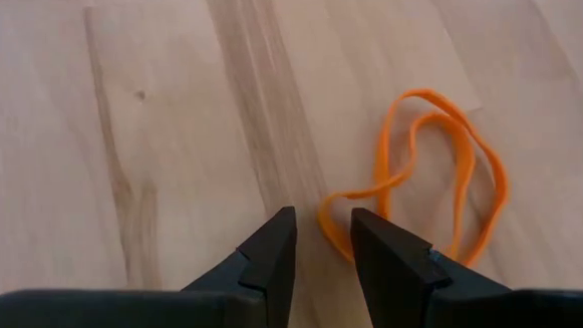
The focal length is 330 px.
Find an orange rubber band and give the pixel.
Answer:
(442,169)

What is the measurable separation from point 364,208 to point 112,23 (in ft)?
0.384

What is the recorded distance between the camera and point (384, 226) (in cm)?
9.0

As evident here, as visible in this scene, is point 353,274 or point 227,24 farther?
point 227,24

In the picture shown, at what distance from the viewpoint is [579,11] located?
14.6 cm

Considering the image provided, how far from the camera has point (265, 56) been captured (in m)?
0.126

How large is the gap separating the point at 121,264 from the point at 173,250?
0.016 metres

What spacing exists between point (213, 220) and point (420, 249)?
65mm

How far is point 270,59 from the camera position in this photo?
0.414ft

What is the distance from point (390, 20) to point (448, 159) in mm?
63

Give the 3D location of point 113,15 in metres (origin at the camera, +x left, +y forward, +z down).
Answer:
(0.068, 0.126, -0.057)

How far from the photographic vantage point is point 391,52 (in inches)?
5.19

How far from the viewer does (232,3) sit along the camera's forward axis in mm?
132

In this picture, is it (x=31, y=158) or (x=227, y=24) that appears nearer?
(x=31, y=158)

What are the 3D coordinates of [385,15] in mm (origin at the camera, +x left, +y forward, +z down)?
(-40, 137, -62)

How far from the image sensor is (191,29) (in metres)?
0.127

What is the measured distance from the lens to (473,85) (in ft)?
0.429

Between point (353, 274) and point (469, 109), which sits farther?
point (469, 109)
